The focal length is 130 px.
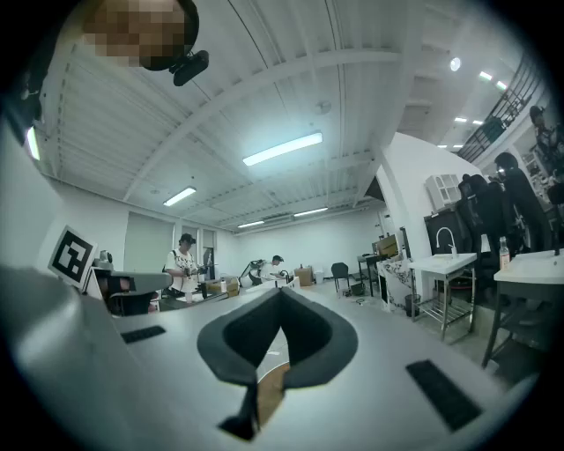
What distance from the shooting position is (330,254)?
445.1 centimetres

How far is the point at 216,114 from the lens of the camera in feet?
4.090

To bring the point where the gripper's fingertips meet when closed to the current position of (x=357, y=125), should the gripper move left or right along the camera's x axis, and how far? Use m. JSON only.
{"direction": "right", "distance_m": 1.150}

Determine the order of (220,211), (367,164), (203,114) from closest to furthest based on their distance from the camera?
(203,114) → (367,164) → (220,211)

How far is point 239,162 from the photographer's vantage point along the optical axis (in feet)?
7.109

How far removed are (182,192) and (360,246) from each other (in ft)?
17.392

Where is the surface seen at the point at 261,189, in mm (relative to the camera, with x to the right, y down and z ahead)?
(-451, -740, 2827)

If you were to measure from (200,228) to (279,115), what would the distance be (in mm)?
4406

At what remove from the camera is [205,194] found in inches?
116.12

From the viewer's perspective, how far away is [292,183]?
3.105 metres

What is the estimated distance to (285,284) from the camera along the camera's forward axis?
2.518 metres

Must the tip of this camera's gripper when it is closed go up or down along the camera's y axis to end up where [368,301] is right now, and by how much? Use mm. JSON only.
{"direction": "down", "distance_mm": 1391}

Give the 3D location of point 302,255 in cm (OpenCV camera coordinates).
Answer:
(73.7, 114.8, 462.1)

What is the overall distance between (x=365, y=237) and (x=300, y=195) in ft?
9.206

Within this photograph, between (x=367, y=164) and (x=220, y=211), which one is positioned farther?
(x=220, y=211)

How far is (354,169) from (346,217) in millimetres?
2236

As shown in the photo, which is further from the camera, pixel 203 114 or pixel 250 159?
pixel 250 159

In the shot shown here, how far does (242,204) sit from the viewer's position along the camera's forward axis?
3861 mm

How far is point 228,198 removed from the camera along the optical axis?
303.0 cm

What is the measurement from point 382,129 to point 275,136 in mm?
1646

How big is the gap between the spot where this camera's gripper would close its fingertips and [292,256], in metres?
4.741

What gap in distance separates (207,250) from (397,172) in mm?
5716

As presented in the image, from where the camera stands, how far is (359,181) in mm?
3113

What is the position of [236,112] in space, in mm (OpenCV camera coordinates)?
(-547, -1346, 1279)

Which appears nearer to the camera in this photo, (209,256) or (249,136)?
(249,136)

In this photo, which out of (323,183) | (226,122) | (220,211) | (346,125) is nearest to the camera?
(226,122)

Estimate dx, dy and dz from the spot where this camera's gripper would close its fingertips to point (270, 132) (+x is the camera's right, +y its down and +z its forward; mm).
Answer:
(-162, -1349, 1562)
